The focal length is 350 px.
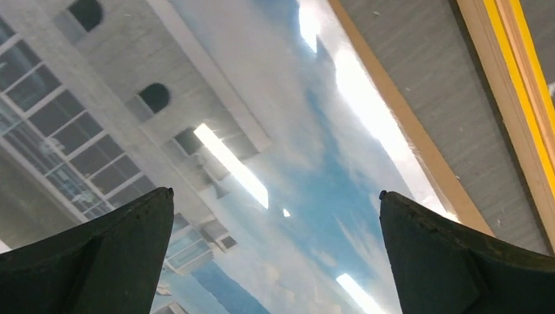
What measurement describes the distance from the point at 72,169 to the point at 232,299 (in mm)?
157

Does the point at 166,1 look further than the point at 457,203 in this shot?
No

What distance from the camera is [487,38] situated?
0.214 m

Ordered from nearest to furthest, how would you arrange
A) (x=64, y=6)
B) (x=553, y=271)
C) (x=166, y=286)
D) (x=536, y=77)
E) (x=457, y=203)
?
(x=553, y=271), (x=64, y=6), (x=536, y=77), (x=457, y=203), (x=166, y=286)

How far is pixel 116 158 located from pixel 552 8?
0.293 meters

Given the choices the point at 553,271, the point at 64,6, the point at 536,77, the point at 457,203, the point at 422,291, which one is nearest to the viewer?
the point at 553,271

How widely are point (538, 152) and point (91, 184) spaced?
31.0cm

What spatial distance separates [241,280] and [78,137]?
158 millimetres

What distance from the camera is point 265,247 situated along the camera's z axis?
10.51 inches

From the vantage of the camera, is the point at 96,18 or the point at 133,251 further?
the point at 96,18

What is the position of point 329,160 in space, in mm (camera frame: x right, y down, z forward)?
(36, 2, 241)

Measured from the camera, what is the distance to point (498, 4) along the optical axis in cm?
20.3

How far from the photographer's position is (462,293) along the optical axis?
0.081 m

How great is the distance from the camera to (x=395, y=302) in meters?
0.291

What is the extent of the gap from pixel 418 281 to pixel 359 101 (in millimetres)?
140

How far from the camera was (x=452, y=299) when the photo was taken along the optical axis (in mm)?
86

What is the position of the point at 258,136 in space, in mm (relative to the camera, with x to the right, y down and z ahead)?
(-13, -14, 234)

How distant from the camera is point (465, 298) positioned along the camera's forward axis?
0.263ft

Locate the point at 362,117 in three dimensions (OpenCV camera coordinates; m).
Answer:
(0.056, -0.026, 0.230)

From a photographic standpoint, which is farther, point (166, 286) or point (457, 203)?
point (166, 286)

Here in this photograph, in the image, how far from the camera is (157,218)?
0.130 meters

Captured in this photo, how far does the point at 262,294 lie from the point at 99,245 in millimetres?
217

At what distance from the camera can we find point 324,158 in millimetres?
240
